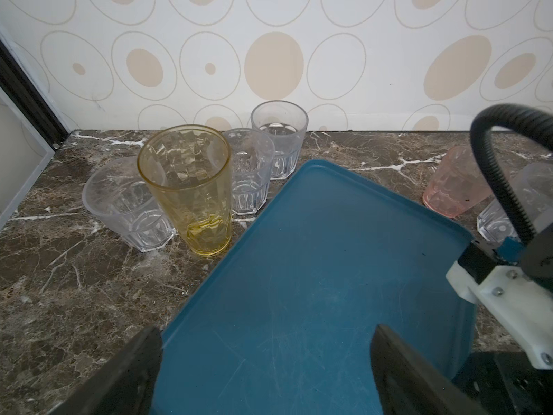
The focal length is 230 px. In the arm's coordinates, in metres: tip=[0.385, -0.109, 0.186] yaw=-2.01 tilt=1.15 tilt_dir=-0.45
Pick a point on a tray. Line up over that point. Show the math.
Tray: at (339, 263)
Going straight down, the gripper lands at: (255, 383)
Gap right in the picture ~ 0.107 m
Gap up in the picture ~ 0.119 m
Picture right, in the arm's axes = (cos(yaw), sin(yaw)) = (cos(-2.01), sin(-2.01)) = (-0.425, -0.905)
Picture up, in the arm's axes = (-sin(yaw), cos(yaw)) = (0.905, -0.425)
Move = gap right * picture right + gap up * picture up = 0.107 * (-0.425, -0.905) + 0.119 * (0.905, -0.425) = (0.062, -0.147) m
Target = tip + move = (0.385, -0.109) + (0.062, -0.147) = (0.447, -0.256) m
Length of the move = sqrt(0.062**2 + (-0.147)**2) = 0.160 m
Lined up before moving (within 0.02 m)? 0.160 >= 0.02, so no
